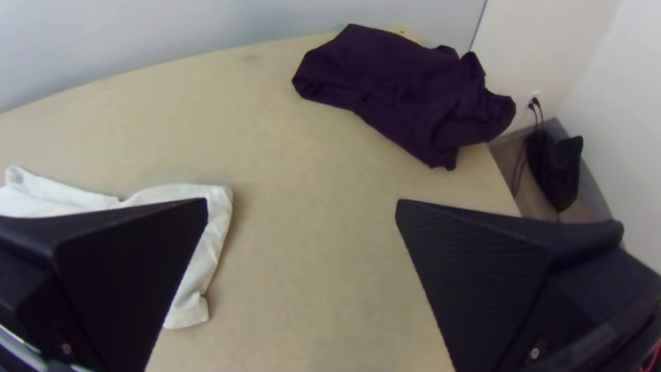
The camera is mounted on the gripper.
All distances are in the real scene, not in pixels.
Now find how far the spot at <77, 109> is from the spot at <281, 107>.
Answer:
About 0.404 metres.
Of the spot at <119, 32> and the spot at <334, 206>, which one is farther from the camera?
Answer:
The spot at <119, 32>.
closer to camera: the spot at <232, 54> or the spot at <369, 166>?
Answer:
The spot at <369, 166>.
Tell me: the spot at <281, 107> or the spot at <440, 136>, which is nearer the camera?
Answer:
The spot at <440, 136>.
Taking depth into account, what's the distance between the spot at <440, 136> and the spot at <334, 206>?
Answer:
About 0.146 metres.
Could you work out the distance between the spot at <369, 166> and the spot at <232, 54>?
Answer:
About 0.315 metres.
